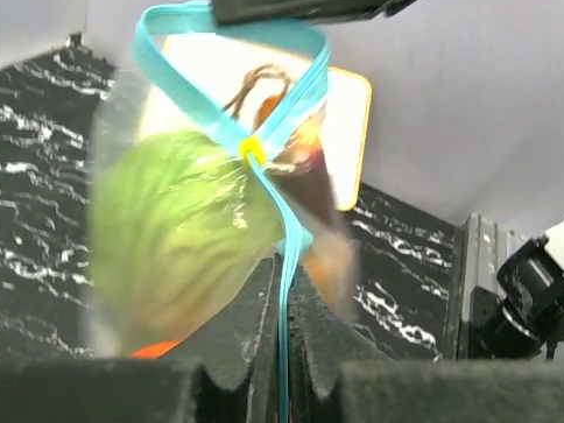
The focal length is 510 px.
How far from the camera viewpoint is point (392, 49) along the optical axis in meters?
0.727

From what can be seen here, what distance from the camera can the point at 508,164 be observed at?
749mm

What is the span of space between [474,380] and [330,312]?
0.073 metres

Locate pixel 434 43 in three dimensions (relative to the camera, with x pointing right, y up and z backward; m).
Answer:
(0.214, 0.236, -0.704)

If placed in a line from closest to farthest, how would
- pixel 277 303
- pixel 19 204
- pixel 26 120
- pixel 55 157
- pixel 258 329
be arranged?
pixel 258 329 → pixel 277 303 → pixel 19 204 → pixel 55 157 → pixel 26 120

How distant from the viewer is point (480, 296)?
0.641m

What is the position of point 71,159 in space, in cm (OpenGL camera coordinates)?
(-25.7, 6.4, -61.8)

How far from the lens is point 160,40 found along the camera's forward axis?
0.723 ft

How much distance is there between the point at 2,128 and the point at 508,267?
613 mm

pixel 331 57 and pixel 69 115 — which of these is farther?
pixel 331 57

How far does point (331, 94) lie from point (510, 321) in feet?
1.245

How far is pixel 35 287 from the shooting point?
1.507ft

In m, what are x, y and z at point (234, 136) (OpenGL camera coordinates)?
(-0.017, 0.027, -0.187)

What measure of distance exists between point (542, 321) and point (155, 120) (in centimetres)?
45.3

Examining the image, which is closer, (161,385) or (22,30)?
(161,385)

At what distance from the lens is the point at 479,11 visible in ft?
2.186

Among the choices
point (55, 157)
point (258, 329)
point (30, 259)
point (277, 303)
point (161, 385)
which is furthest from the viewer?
point (55, 157)

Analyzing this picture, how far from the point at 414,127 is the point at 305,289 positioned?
0.696m

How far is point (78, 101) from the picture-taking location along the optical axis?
2.372ft

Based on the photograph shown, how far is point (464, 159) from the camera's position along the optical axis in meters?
0.768

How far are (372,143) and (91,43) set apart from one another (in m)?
0.536

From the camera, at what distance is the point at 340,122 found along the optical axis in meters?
0.707
